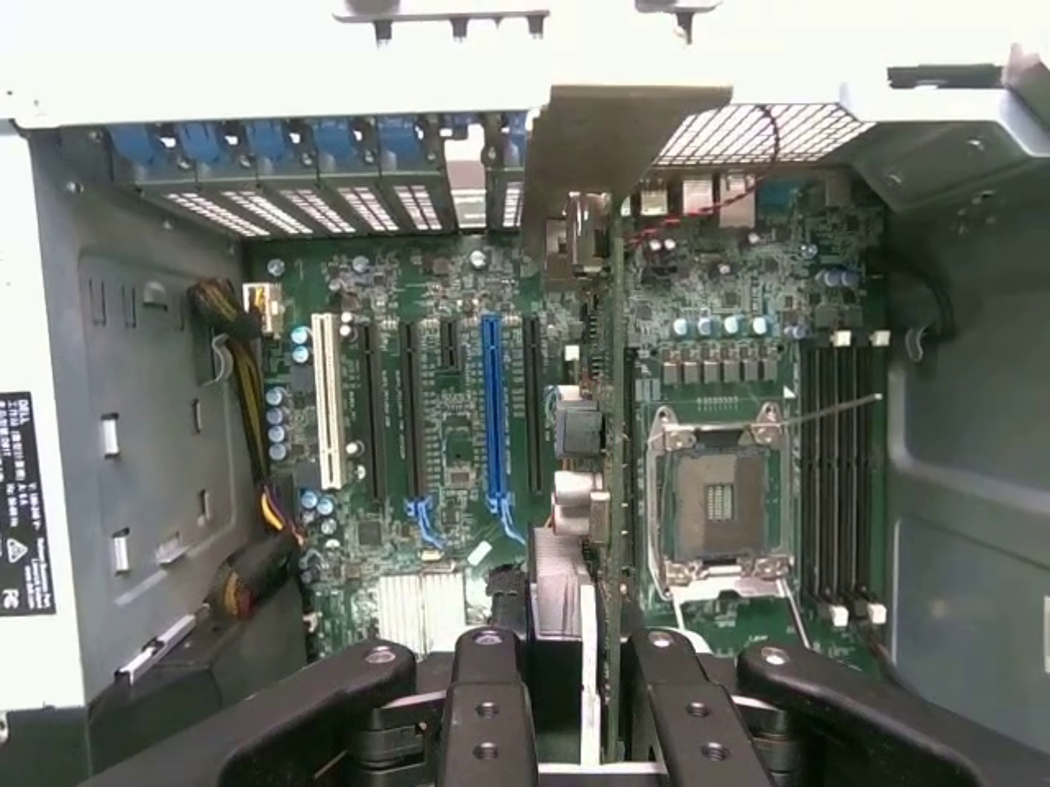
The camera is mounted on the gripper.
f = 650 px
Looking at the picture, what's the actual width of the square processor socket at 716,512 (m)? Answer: 0.05 m
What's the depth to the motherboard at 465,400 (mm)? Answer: 327 mm
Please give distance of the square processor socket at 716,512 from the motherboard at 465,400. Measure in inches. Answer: 6 in
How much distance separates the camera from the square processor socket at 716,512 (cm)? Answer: 34 cm
